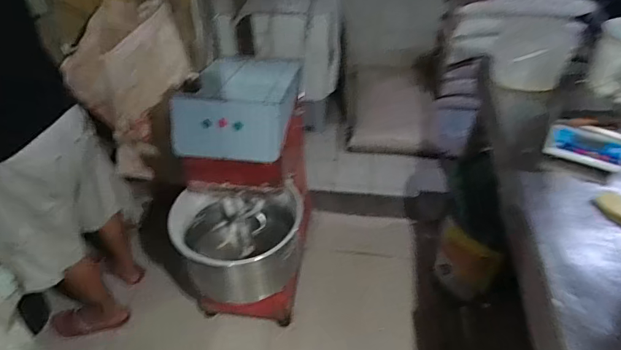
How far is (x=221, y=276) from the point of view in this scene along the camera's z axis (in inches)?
57.84

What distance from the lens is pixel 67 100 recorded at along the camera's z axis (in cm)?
119.6

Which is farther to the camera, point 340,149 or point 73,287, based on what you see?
point 340,149

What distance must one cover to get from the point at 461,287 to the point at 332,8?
1.47 m

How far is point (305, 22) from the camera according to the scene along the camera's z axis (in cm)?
201.3

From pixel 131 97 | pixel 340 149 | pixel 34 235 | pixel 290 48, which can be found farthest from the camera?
pixel 340 149

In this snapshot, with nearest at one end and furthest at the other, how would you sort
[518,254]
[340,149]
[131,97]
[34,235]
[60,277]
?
[518,254] → [34,235] → [60,277] → [131,97] → [340,149]

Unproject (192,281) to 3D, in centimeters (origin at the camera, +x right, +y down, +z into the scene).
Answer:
(-42.6, 38.6, 148.1)

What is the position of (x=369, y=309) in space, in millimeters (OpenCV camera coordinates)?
(228, 517, 1577)

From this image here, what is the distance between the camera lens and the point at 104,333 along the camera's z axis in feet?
4.96

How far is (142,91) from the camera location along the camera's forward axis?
1.43m

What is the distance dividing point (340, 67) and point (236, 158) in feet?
4.62

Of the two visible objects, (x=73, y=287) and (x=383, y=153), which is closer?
(x=73, y=287)

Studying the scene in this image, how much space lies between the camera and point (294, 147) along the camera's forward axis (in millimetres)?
1678

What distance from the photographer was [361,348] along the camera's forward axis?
1.53m

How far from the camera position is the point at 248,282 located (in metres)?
1.48

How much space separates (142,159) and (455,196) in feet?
4.14

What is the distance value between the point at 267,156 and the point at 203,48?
525 mm

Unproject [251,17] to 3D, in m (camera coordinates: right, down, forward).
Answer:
(-0.295, -0.793, 2.060)

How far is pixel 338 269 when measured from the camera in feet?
5.36

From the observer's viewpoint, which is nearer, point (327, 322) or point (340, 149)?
point (327, 322)

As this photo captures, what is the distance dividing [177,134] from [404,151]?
1335mm

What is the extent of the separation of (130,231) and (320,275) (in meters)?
0.79
